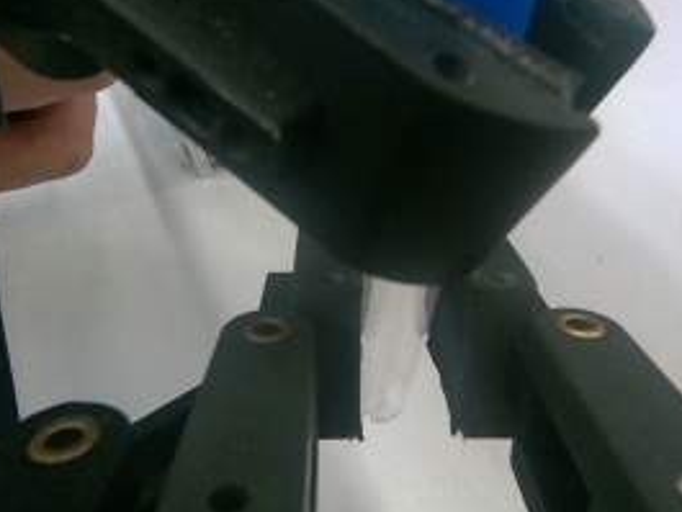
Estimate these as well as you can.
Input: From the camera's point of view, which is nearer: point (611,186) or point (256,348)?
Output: I'd say point (256,348).
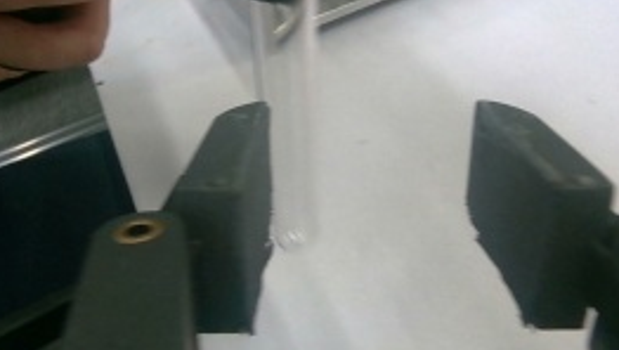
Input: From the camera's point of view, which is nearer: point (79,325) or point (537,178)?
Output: I'd say point (79,325).
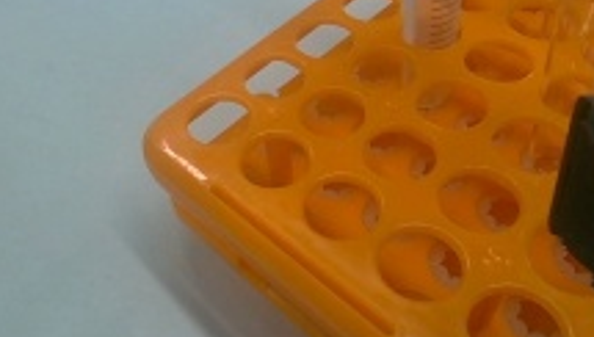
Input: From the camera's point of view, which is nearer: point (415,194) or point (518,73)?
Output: I'd say point (415,194).
